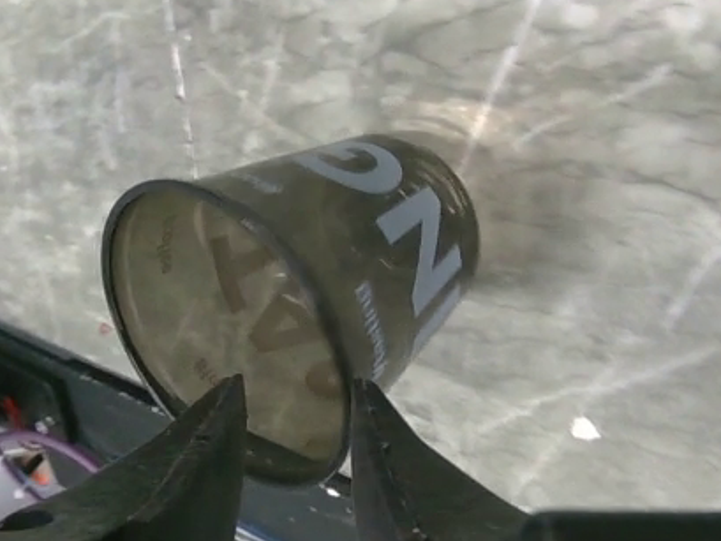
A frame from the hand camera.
<question>Compute the norm of the vector from the surface at (469, 261) to the cup at (327, 289). Use mm.</question>
<answer>Approximately 91 millimeters.</answer>
<question>What's the distance from my viewpoint to the surface at (256, 138) (mm)?</question>
<answer>Approximately 267 millimeters.</answer>
<question>Compared to the cup at (327, 289), how much farther from the lens is the surface at (512, 221) (mm)?</question>
<answer>Approximately 82 millimeters.</answer>
<question>camera distance: the surface at (554, 462) less than the surface at (344, 400)? Answer yes or no.</question>
<answer>No.</answer>
<question>Less than 400 millimeters between the lens and the surface at (159, 36)? Answer yes or no.</question>
<answer>Yes.</answer>
